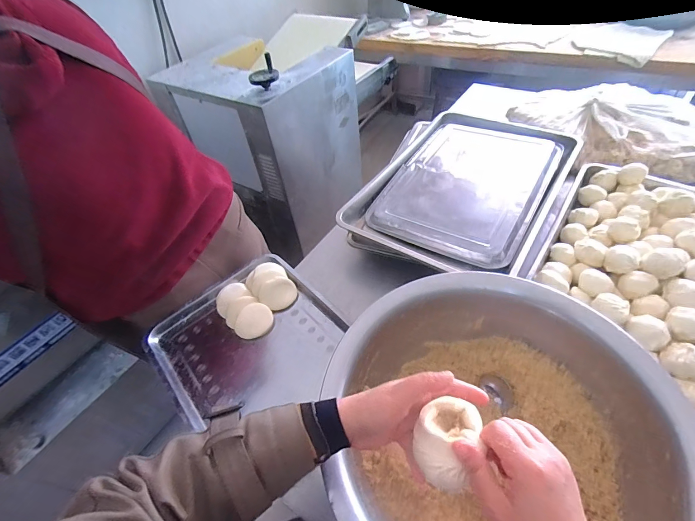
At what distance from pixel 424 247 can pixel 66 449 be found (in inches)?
44.37

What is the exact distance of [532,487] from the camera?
0.27 metres

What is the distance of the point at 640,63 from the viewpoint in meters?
1.45

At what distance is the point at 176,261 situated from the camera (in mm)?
716

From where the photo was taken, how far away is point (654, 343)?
0.56 m

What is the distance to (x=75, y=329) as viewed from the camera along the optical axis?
979 mm

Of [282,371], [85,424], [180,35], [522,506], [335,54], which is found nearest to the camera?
[522,506]

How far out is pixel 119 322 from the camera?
0.80m

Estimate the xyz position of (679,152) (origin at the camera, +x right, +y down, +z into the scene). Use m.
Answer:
(0.838, -0.274, 0.878)

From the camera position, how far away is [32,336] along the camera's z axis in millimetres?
874

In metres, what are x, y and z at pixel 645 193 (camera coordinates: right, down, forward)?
(0.662, -0.148, 0.773)

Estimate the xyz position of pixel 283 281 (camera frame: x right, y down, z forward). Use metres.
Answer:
(-0.143, 0.048, 0.780)

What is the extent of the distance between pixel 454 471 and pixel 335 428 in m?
0.12

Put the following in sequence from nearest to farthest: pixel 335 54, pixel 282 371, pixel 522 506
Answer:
pixel 522 506 < pixel 282 371 < pixel 335 54

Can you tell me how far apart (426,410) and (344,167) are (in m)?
1.40

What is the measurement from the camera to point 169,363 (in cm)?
68.6

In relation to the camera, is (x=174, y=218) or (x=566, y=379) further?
(x=174, y=218)

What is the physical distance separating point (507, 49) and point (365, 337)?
5.926ft

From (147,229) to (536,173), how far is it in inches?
33.91

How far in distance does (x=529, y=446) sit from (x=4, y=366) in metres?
1.13

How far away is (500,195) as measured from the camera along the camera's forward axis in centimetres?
79.7

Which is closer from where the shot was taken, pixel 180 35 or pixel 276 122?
pixel 276 122

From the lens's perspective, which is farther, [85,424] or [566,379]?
[85,424]
